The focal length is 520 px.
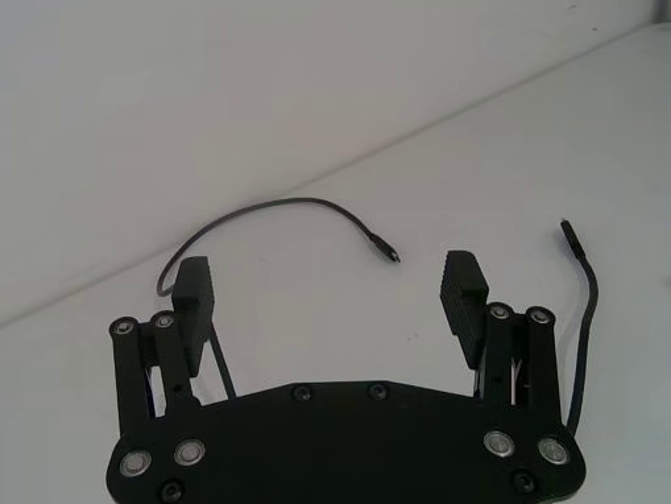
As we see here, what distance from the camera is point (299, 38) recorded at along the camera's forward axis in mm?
487

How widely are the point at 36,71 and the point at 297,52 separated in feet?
0.75

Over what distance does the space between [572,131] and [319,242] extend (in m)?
0.28

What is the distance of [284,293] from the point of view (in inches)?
16.09

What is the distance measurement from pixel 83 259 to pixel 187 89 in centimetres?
17.5

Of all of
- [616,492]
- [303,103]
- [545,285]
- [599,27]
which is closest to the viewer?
[616,492]

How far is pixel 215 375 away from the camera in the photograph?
34.3cm

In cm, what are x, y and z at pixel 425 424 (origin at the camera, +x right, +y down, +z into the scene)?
(1.8, 3.5, 10.8)

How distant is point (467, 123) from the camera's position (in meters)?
0.61

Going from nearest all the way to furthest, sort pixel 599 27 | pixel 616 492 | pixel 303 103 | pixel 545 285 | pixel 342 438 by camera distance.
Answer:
1. pixel 342 438
2. pixel 616 492
3. pixel 545 285
4. pixel 303 103
5. pixel 599 27

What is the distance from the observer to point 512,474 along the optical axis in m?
0.10

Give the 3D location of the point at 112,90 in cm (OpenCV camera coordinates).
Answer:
(-18.2, -13.2, 41.1)

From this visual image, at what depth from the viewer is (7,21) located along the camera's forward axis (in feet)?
1.16

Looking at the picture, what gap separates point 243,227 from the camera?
1.645 ft

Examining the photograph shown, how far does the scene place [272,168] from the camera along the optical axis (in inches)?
20.61

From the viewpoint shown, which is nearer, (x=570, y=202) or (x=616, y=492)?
(x=616, y=492)

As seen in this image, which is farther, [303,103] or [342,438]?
[303,103]

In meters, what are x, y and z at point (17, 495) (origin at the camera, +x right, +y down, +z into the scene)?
(-0.194, 0.148, 0.307)

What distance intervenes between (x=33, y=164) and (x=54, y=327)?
0.452ft

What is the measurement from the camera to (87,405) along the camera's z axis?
35.7cm

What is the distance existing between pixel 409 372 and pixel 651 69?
53.0 cm

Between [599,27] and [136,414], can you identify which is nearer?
[136,414]

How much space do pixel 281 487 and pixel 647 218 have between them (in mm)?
379
